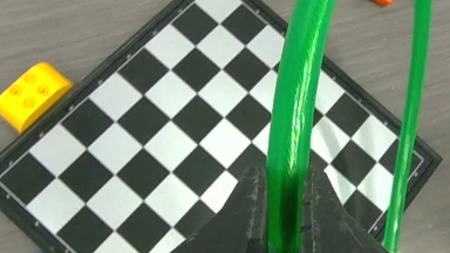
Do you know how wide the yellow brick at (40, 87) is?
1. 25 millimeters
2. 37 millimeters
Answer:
2.
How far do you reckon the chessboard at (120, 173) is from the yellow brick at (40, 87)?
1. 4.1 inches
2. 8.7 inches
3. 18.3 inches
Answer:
1.
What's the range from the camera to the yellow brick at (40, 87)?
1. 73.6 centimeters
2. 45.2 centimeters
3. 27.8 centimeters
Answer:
2.
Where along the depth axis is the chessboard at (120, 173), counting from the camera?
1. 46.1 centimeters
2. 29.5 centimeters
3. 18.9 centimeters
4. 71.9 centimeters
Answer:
1.
